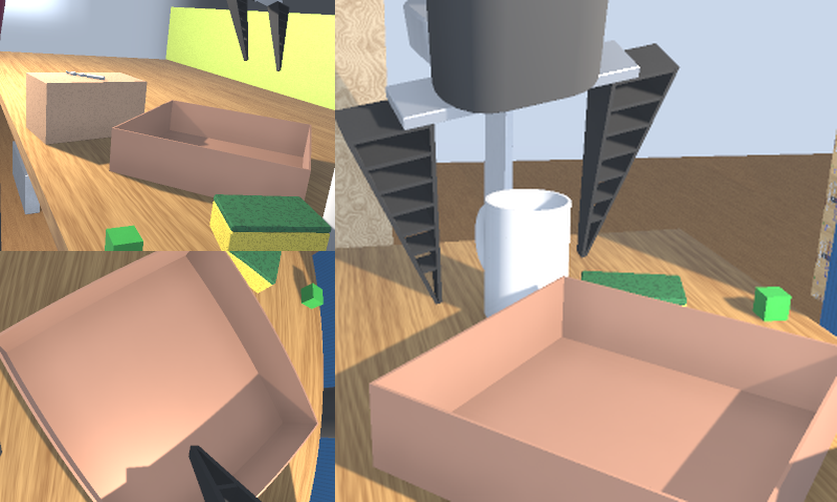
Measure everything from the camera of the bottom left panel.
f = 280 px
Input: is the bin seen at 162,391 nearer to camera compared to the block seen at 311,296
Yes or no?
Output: yes
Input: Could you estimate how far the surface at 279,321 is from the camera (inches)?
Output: Its depth is about 14.0 inches.
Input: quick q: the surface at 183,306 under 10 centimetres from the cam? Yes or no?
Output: no
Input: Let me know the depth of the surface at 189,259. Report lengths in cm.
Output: 30.3 centimetres, roughly.
